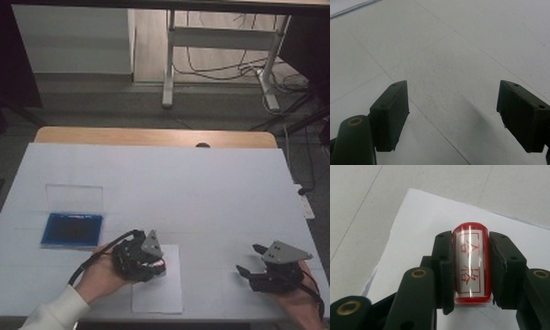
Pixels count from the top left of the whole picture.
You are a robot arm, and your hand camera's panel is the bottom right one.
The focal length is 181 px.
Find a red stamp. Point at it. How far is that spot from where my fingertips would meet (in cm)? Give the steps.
Where the fingertips would meet: pixel (465, 256), depth ≈ 10.8 cm
Red stamp: pixel (471, 264), depth ≈ 10.3 cm
Ahead = object depth − fingertip depth = 10.3 − 10.8 = -0.5 cm
Right of the fingertips ≈ 0.3 cm
Down from the fingertips ≈ 0.5 cm
Straight-line distance = √(ahead² + right² + down²) = √((-0.5)² + 0.3² + 0.5²) = 0.8 cm
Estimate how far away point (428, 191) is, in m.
0.15
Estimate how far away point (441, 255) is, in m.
0.09
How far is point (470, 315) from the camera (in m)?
0.13
